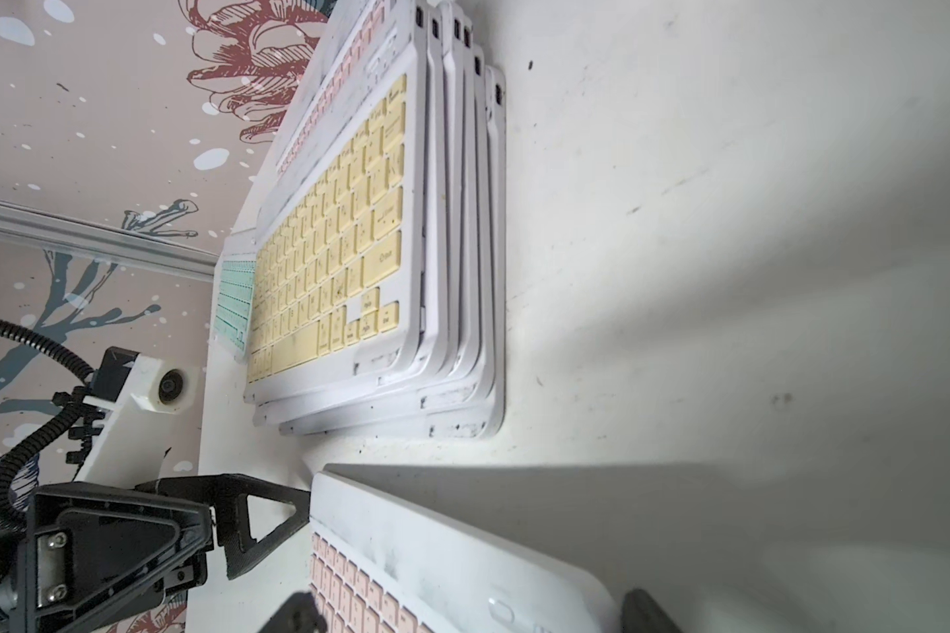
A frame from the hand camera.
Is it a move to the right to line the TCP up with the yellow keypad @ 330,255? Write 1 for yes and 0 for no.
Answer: 0
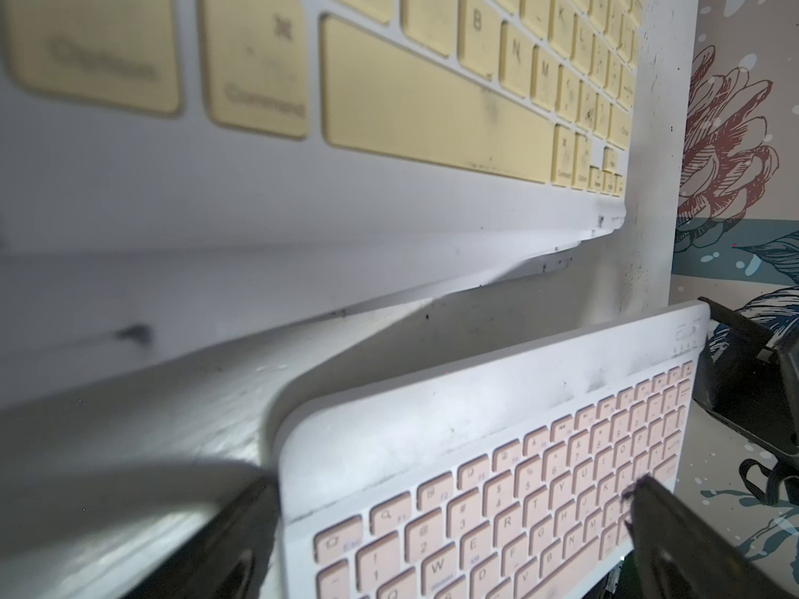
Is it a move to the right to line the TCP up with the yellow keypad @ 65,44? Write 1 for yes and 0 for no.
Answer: 0
